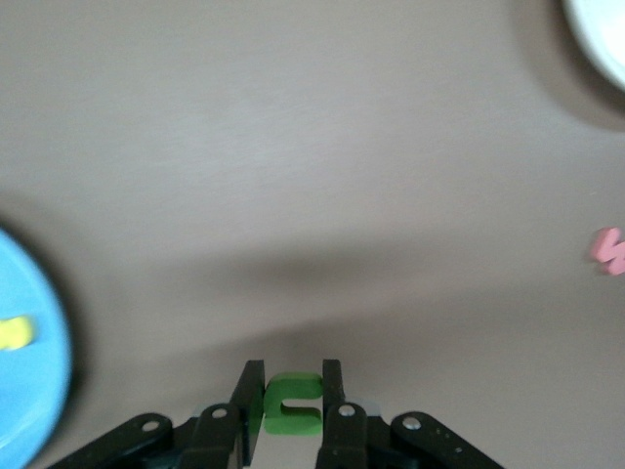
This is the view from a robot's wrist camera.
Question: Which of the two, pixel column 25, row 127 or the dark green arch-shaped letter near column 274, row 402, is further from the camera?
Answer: Pixel column 25, row 127

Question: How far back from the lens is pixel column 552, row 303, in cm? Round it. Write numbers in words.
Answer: Twenty-eight centimetres

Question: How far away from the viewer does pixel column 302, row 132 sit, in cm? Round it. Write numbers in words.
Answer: Twenty-five centimetres

